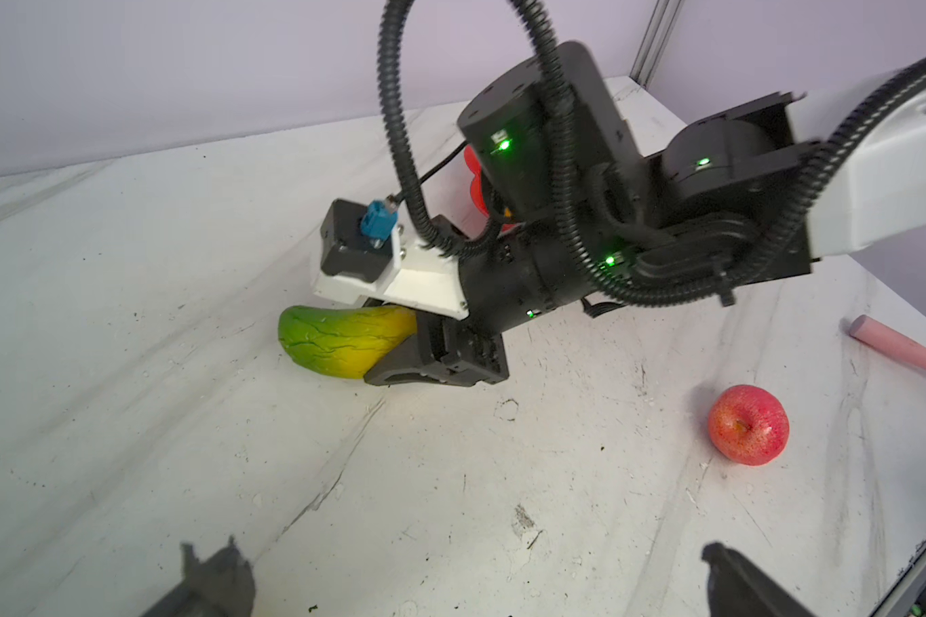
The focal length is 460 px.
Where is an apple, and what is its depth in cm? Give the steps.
Pixel: (749, 419)
Edge pixels: (728, 457), (770, 394)
Size in pixels = sqrt((770 - 728)^2 + (457 - 394)^2) = 76 px
True size: about 6.0 cm
Distance from the camera = focal length * true size / size in pixels = 460 * 6.0 / 76 = 36.3 cm
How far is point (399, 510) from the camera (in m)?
0.340
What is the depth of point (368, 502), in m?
0.340
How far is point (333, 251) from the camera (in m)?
0.230
